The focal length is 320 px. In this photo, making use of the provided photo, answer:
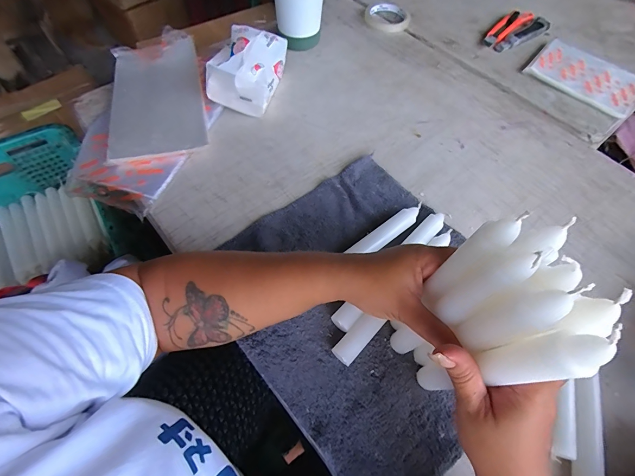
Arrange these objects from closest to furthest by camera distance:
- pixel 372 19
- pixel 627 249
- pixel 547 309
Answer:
pixel 547 309 → pixel 627 249 → pixel 372 19

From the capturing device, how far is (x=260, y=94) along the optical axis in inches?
18.29

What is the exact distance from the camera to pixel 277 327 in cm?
33.8

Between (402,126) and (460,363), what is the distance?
0.39 meters

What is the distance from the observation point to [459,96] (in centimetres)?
55.2

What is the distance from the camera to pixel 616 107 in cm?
54.3

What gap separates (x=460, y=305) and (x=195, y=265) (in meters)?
0.23

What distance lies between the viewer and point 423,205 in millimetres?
415

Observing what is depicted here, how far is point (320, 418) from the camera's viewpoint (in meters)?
0.30

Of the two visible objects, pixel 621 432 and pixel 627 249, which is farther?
pixel 627 249

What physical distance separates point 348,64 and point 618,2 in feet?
2.21

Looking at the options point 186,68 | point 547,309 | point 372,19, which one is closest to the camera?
point 547,309

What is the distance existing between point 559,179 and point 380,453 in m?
0.45

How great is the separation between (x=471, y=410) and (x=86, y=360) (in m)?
0.27

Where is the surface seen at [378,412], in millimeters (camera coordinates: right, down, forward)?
(58, 166, 305)

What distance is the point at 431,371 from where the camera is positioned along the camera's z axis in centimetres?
32.0

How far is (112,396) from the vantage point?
0.24 m

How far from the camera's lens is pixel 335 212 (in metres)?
0.41

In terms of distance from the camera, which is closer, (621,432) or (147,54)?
(621,432)

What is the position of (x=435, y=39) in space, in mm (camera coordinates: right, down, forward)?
(234, -394, 634)

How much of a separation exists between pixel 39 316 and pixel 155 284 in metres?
0.09

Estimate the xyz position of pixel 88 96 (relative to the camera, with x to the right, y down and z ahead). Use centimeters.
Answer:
(-36.0, -22.2, 50.4)

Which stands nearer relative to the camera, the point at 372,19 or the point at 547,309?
the point at 547,309
